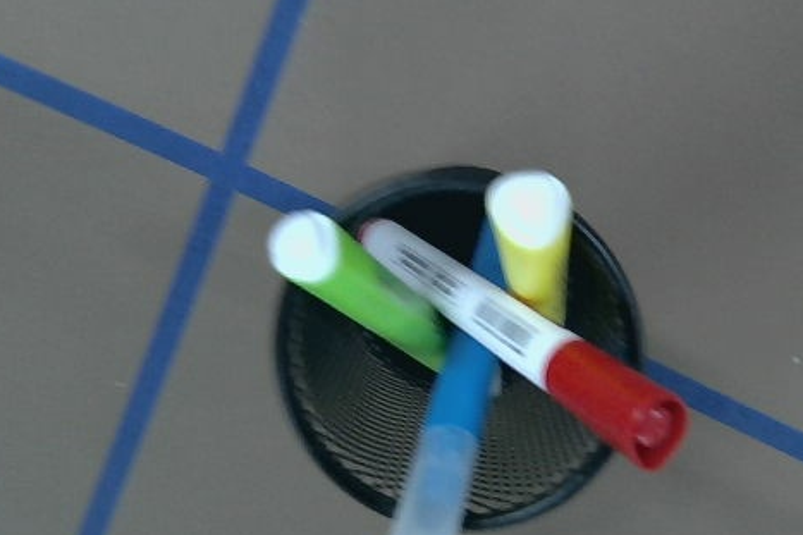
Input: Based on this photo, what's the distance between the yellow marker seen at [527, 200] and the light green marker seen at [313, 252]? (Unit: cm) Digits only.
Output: 5
